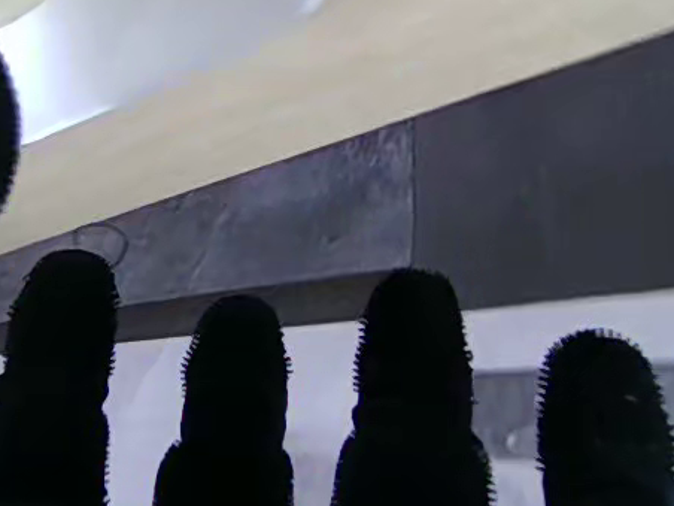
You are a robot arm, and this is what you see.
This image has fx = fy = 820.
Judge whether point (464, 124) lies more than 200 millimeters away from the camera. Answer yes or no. yes
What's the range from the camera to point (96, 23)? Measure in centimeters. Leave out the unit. 22.2
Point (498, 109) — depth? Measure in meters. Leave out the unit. 0.386
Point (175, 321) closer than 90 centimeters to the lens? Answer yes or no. yes
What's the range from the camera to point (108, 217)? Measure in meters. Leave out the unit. 0.523
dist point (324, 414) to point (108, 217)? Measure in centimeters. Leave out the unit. 19.8
